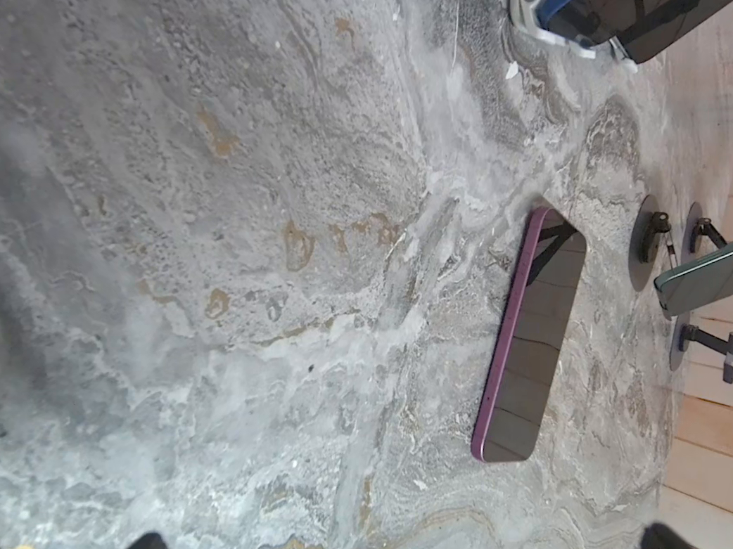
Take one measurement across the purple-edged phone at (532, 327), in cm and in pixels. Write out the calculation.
Physical size ≈ 14.5 cm
Opposite edges: (497, 461), (562, 217)
Size in the image = √((562 - 497)² + (461 - 217)²) = 253 px
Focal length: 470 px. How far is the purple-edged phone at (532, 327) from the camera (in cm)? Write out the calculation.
Distance = focal length · physical size / size in the image = 470 · 14.5 / 253 = 26.9 cm
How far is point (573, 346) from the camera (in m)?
0.36
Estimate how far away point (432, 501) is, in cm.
25.3
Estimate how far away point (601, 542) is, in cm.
49.3
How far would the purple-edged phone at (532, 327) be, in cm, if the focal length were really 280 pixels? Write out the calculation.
Distance = focal length · physical size / size in the image = 280 · 14.5 / 253 = 16.0 cm
